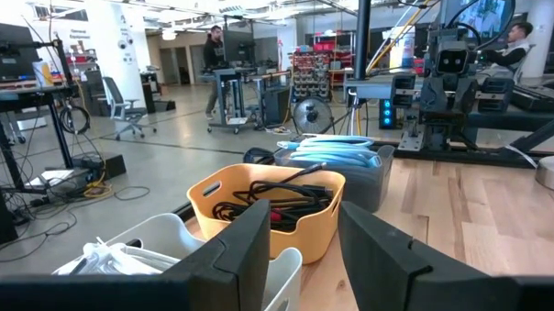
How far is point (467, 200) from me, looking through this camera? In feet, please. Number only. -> 1.5
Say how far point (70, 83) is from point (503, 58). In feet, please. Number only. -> 11.9
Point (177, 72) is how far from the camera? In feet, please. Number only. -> 19.9
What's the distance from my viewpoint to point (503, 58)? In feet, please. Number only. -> 1.7
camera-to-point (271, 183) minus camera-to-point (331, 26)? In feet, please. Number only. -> -15.1
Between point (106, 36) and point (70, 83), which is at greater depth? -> point (106, 36)
